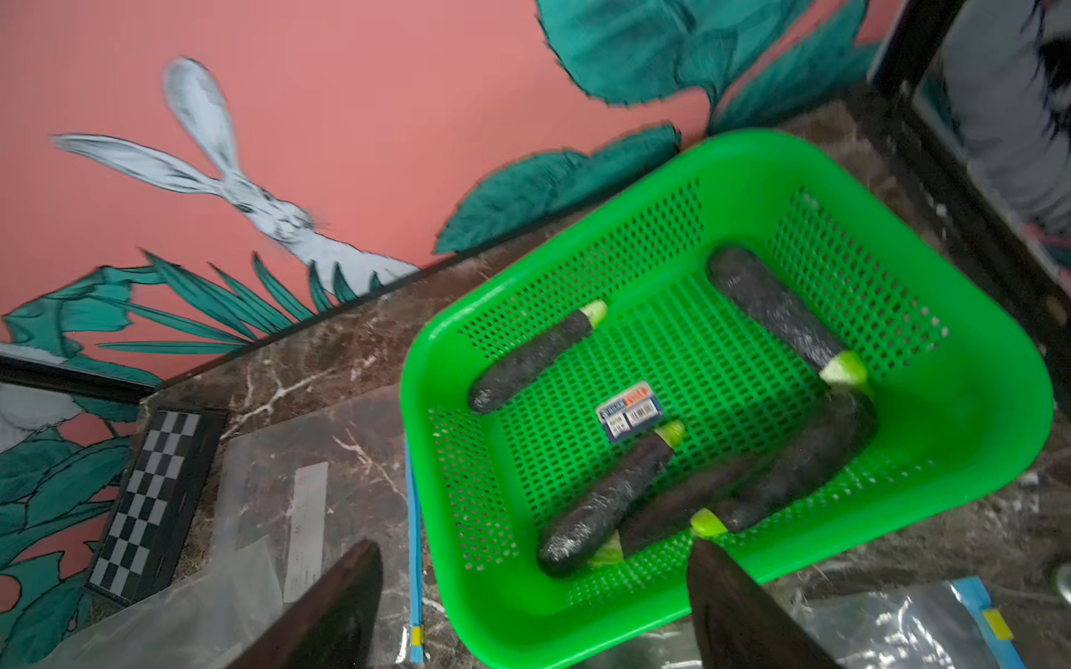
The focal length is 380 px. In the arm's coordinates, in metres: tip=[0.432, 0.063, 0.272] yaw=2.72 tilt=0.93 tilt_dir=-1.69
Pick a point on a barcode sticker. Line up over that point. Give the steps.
Barcode sticker: at (630, 412)
Spot straight below the gripper: (643, 530)
Gap right in the picture ≈ -0.005 m
Gap up in the picture ≈ 0.092 m
Picture right, in the arm's axes = (cos(yaw), sin(yaw)) = (cos(2.72), sin(2.72)) = (-0.912, 0.409)
Picture up, in the arm's axes = (-sin(yaw), cos(yaw)) = (-0.409, -0.912)
Move = gap right · picture right + gap up · picture up = -0.005 · (-0.912, 0.409) + 0.092 · (-0.409, -0.912) = (-0.033, -0.086) m
Target = tip + move = (0.432, 0.063) + (-0.033, -0.086) = (0.399, -0.023) m
Length of the move = √((-0.033)² + (-0.086)²) = 0.092 m
Lined up before moving (within 0.02 m)? 0.092 ≥ 0.02, so no
